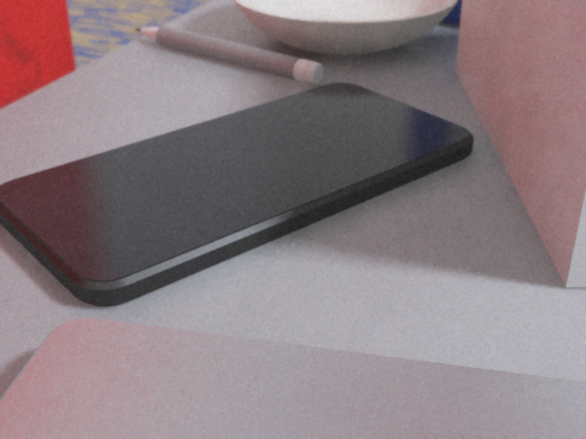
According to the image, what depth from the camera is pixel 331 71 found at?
38.0 centimetres

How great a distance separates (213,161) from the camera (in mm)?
278

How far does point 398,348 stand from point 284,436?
52mm

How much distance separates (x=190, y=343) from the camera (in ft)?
0.613

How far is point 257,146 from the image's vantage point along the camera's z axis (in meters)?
0.289

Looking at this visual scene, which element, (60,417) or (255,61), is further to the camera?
(255,61)

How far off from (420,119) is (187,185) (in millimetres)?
99

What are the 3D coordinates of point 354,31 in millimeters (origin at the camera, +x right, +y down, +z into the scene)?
(28, -85, 365)

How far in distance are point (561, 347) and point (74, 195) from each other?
152 millimetres

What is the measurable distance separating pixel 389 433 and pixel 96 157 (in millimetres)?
161

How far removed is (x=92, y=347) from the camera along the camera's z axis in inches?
7.31

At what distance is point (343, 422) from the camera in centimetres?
16.5

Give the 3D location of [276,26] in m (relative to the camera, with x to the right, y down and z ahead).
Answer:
(-0.007, -0.090, 0.376)

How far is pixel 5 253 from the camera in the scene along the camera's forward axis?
0.795 feet

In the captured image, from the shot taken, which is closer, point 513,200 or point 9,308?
point 9,308

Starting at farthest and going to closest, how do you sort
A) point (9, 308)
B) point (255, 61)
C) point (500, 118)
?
point (255, 61)
point (500, 118)
point (9, 308)

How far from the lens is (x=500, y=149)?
297 mm
